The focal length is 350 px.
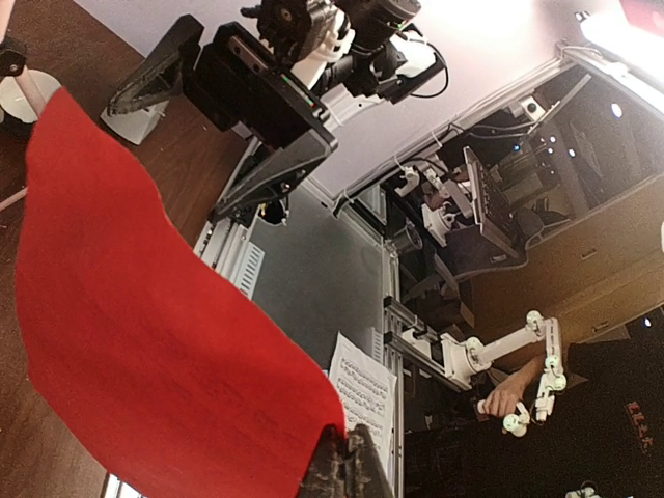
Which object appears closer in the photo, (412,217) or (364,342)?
(364,342)

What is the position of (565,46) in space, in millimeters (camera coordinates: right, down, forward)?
(498, -474, 565)

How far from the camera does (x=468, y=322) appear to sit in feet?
10.446

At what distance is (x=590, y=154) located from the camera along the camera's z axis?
9.624 feet

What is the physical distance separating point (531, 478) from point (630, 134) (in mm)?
3417

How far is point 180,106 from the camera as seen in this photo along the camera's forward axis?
2.139ft

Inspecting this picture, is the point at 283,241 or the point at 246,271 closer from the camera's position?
the point at 246,271

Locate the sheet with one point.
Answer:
[136,332]

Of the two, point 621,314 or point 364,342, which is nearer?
point 364,342

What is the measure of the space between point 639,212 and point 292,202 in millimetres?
3198

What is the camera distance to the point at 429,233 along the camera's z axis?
1.471m

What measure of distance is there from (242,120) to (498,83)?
2.283 feet

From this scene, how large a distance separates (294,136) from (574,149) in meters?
4.108

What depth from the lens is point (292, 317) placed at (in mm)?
645

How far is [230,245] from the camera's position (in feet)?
1.991

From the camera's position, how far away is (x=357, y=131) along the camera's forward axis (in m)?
0.810

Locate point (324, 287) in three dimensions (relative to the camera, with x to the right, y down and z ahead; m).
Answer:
(-0.037, 0.061, 0.760)

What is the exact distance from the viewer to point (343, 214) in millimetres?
977
